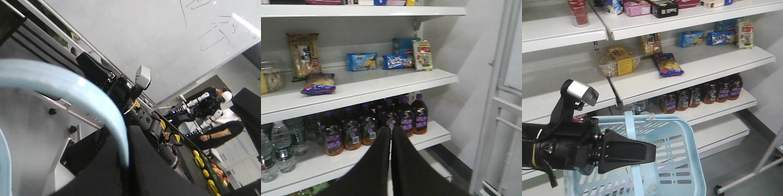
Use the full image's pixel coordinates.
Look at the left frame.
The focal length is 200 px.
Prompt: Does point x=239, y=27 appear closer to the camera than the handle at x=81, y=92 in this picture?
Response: no

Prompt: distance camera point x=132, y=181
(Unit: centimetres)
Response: 8.0 centimetres

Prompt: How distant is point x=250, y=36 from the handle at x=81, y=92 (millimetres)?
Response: 1239 millimetres

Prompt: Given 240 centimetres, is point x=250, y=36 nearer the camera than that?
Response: yes

